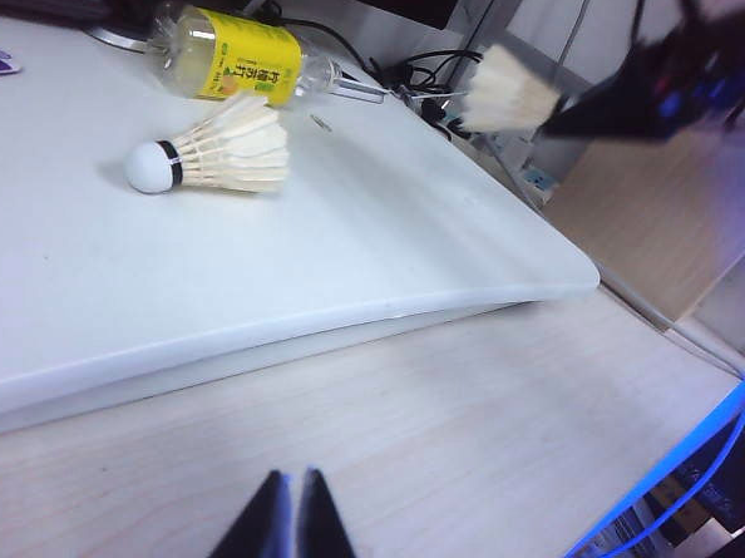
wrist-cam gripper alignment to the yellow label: Left 0.071 m, then up 0.002 m
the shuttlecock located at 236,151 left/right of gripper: Left
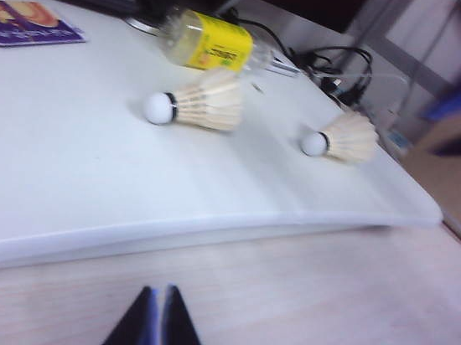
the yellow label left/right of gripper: Right
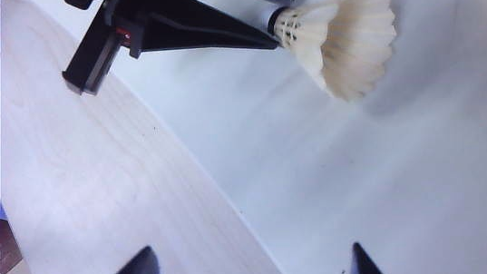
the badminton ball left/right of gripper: Right
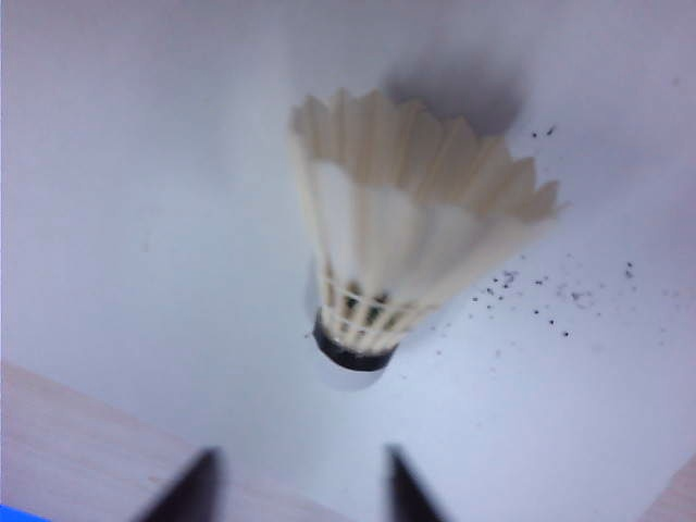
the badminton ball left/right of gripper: Right
